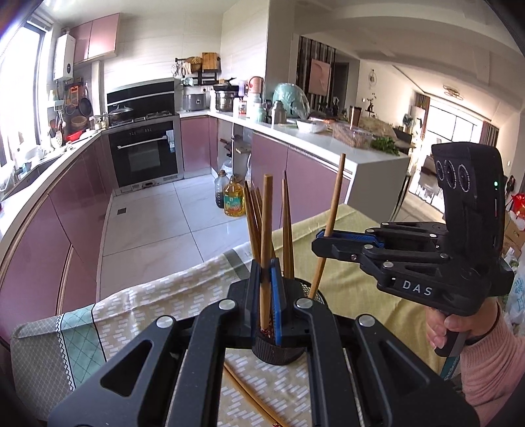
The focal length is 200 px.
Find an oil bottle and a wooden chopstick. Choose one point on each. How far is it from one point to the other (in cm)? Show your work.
Oil bottle: at (234, 197), depth ≈ 164.2 cm
Wooden chopstick: at (314, 286), depth ≈ 19.0 cm
Offset across the image ≈ 35.3 cm
Depth offset = 164.2 - 19.0 = 145.2 cm
Distance = sqrt(offset across the image^2 + depth offset^2) = sqrt(35.3^2 + 145.2^2) = 149.4 cm
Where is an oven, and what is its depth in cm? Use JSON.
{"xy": [146, 150], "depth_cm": 186.7}
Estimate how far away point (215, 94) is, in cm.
182.9
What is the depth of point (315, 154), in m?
0.847
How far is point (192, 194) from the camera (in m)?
2.002
